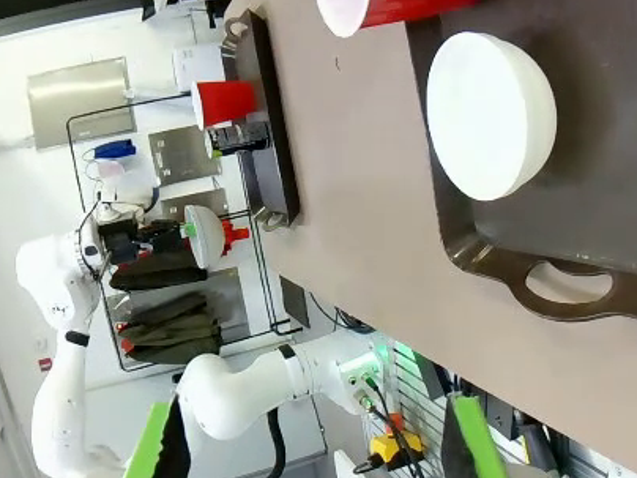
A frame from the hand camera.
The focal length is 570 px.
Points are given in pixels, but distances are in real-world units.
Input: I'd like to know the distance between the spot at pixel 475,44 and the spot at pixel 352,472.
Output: 113.4 centimeters
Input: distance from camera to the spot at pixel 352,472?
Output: 125.7 centimeters
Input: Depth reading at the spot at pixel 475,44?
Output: 33.9 centimeters
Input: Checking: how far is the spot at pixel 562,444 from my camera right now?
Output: 63.4 centimeters
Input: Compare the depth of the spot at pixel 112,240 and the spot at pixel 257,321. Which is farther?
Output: The spot at pixel 257,321
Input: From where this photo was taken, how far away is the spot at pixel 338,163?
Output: 77.1 centimeters
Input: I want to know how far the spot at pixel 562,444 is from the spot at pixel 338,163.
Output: 46.9 centimeters
